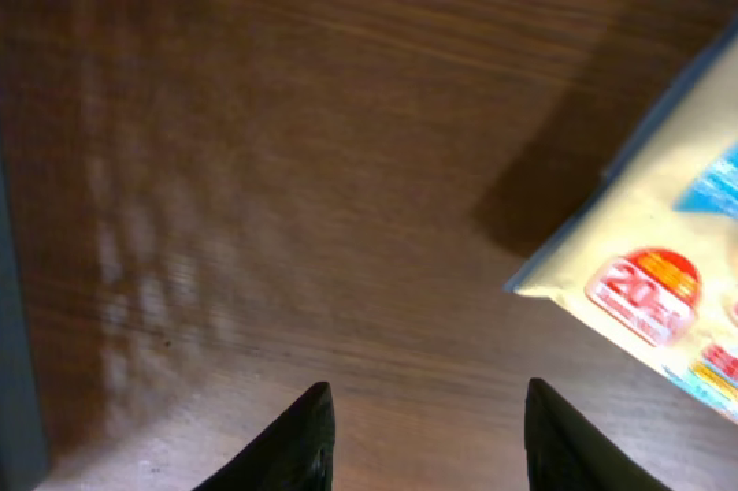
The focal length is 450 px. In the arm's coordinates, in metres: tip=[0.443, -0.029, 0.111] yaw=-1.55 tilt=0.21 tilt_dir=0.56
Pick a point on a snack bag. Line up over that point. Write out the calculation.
Snack bag: pixel (707, 264)
Where the gripper would land: (458, 250)
Error right in the image ≈ 0.094 m
Error up in the image ≈ 0.010 m, after correcting for the viewing angle (in raw pixels, the point is below the landing spot)
Image right, in the arm's axes = (cos(yaw), sin(yaw)) = (cos(-1.55), sin(-1.55)) = (0.021, -1.000)
Image up, in the arm's axes = (-sin(yaw), cos(yaw)) = (1.000, 0.021)
Move = error right * image right + error up * image up = 0.094 * (0.021, -1.000) + 0.010 * (1.000, 0.021) = (0.012, -0.094) m
New position = tip + move = (0.443, -0.029) + (0.012, -0.094) = (0.455, -0.123) m
Length of the move = sqrt(0.012^2 + (-0.094)^2) = 0.095 m
Lined up before moving (within 0.02 m)? 0.095 >= 0.02, so no
